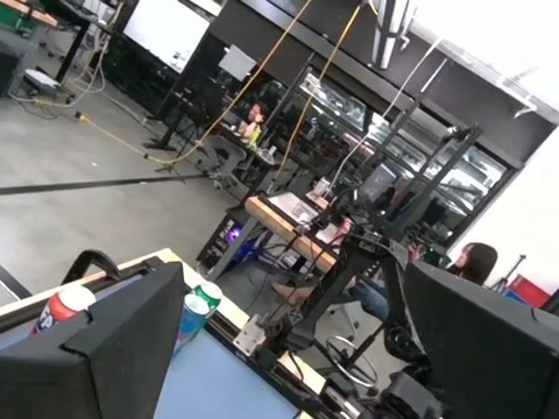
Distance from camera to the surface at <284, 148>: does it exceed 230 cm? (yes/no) yes
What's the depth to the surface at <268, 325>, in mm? ~884 mm
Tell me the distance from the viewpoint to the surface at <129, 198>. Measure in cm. ~309.7 cm
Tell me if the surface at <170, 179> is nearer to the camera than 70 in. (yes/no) no
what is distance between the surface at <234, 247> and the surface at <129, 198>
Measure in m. ~1.391 m
